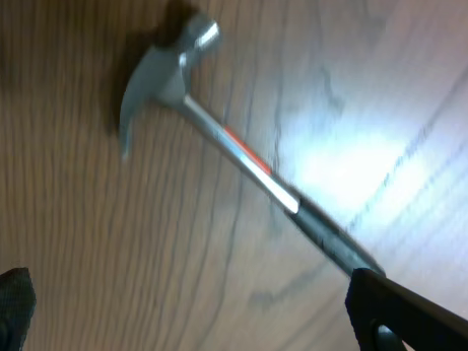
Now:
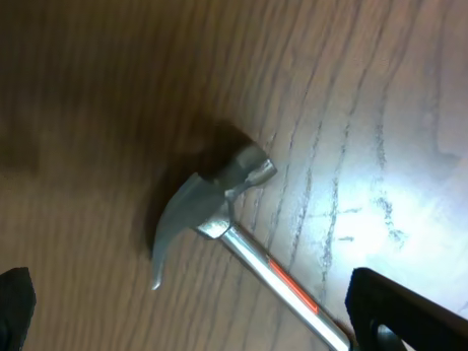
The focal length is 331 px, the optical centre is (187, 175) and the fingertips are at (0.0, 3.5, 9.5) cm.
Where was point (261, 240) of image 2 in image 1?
[218, 114]
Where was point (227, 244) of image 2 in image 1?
[188, 115]
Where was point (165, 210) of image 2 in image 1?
[128, 85]
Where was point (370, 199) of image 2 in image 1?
[310, 68]
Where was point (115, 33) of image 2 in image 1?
out of view
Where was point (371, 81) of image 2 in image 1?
out of view
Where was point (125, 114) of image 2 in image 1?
out of view
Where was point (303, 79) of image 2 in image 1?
out of view
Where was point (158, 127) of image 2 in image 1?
[114, 5]
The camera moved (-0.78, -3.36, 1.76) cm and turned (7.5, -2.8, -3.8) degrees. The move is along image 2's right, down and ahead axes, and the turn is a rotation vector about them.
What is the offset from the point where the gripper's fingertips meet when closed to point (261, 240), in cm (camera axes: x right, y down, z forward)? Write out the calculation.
Same point in image 1: (218, 114)
Lens distortion: small
Corrected for the turn = (218, 114) rotated by (-7.5, 2.8, 3.8) degrees = (236, 160)
Parallax in y = 160 - 240 = -80 px
Pixels from centre = 160 - 175 = -15 px
Depth = (focal length × move down - pixels from centre × move ahead) / parallax = (331 × (-3.36) - (-15) × 1.76) / (-80) = (-1112.16 - (-26.4)) / (-80) = -1085.76 / (-80) = 13.6 cm
Right of the camera = (x - centre x) × depth / focal length = (261 - 187) × 13.6 / 331 = 3.0 cm
Down from the camera = (y - centre y) × depth / focal length = (240 - 175) × 13.6 / 331 = 2.7 cm
Offset = (right, down, depth) - fingertips = (3.0, 2.7, 13.6) - (0.0, 3.5, 9.5) = (3.0, -0.8, 4.1) cm
Is that point where the fingertips would close? no
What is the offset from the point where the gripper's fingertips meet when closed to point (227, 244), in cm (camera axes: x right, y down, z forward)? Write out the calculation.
Same point in image 1: (188, 115)
Lens distortion: small
Corrected for the turn = (188, 115) rotated by (-7.5, 2.8, 3.8) degrees = (207, 160)
Parallax in y = 160 - 244 = -84 px
Pixels from centre = 160 - 175 = -15 px
Depth = (focal length × move down - pixels from centre × move ahead) / parallax = (331 × (-3.36) - (-15) × 1.76) / (-84) = (-1112.16 - (-26.4)) / (-84) = -1085.76 / (-84) = 12.9 cm
Right of the camera = (x - centre x) × depth / focal length = (227 - 187) × 12.9 / 331 = 1.6 cm
Down from the camera = (y - centre y) × depth / focal length = (244 - 175) × 12.9 / 331 = 2.7 cm
Offset = (right, down, depth) - fingertips = (1.6, 2.7, 12.9) - (0.0, 3.5, 9.5) = (1.6, -0.8, 3.4) cm
Is that point where the fingertips would close? no
